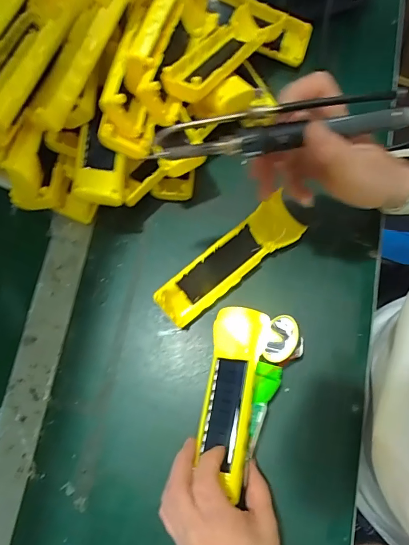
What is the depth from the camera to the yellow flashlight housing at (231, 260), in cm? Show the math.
Opposite edges: (167, 316), (298, 205)
Actual size parallel to the image plane ≈ 16.9 cm
Size in pixels = sqrt((298 - 167)^2 + (316 - 205)^2) = 172 px
Focal length ≈ 370 px
Depth = focal length * actual size / size in pixels = 370 * 16.9 / 172 = 36.4 cm
